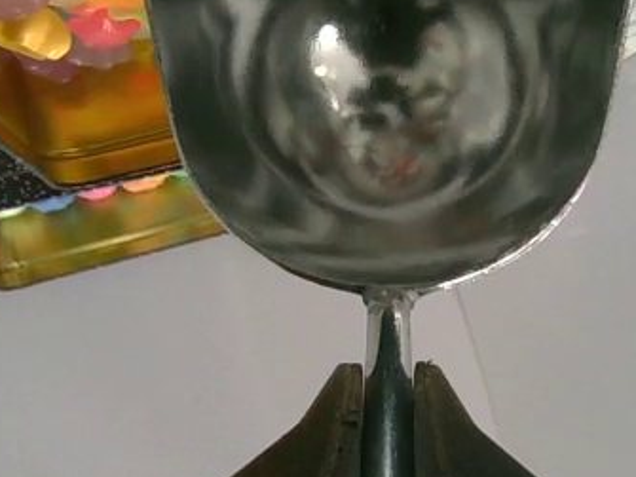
How far does the camera sit from the spot at (44,365), in cm? 59.2 centimeters.
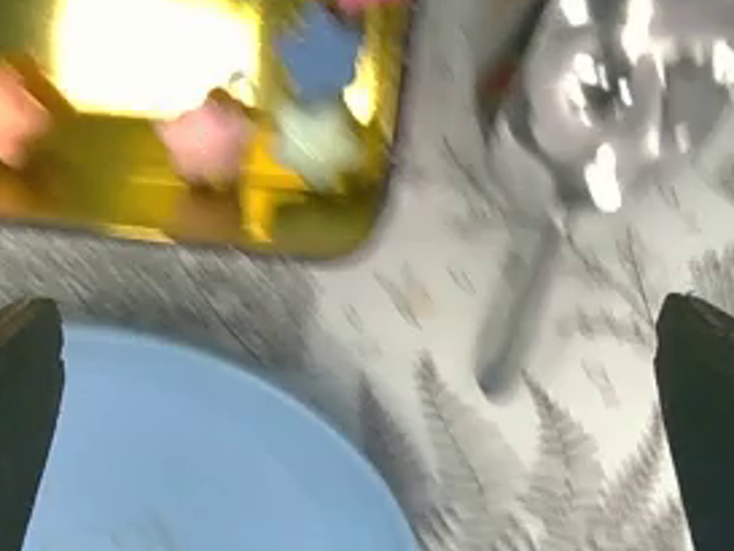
How far does the camera sit from the spot at (108,243), in cm? 30.1 centimeters.
